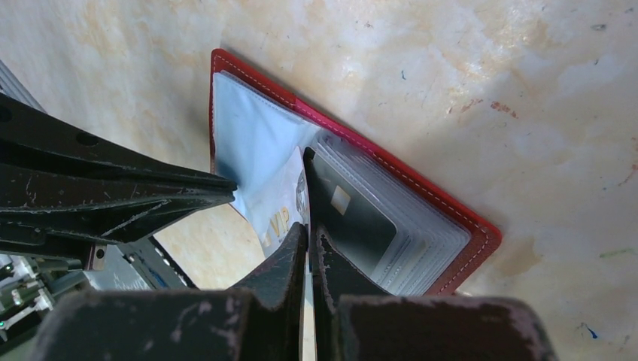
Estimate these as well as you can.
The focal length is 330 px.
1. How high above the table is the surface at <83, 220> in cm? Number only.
7.9
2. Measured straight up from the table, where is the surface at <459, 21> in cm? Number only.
0.0
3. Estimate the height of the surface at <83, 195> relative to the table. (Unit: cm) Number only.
8.0
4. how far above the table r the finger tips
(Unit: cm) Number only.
2.2
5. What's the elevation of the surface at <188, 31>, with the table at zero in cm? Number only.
0.0
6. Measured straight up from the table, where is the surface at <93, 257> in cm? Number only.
8.1
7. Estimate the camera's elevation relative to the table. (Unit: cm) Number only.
11.5
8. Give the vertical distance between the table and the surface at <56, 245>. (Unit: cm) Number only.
9.4
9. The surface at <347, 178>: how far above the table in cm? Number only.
1.9
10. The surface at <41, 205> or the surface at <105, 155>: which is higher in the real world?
surface at <41, 205>
